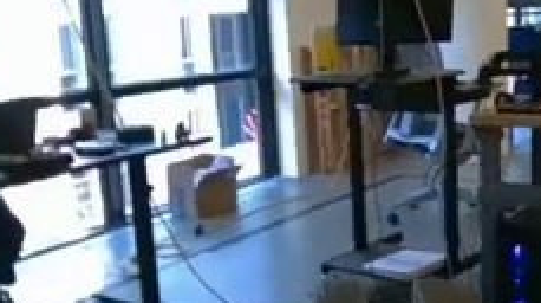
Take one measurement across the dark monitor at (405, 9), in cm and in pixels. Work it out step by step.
True span ≈ 49.8 cm
Opposite edges: (339, 9), (452, 9)
Span in pixels = 452 - 339 = 113 px
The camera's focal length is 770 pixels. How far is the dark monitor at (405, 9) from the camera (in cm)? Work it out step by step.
Distance = focal length × true span / span in pixels = 770 × 49.8 / 113 = 339.3 cm
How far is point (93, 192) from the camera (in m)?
4.360
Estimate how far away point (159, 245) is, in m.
4.276
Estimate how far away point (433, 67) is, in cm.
325.1
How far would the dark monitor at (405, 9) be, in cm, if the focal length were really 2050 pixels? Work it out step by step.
Distance = focal length × true span / span in pixels = 2050 × 49.8 / 113 = 903.5 cm
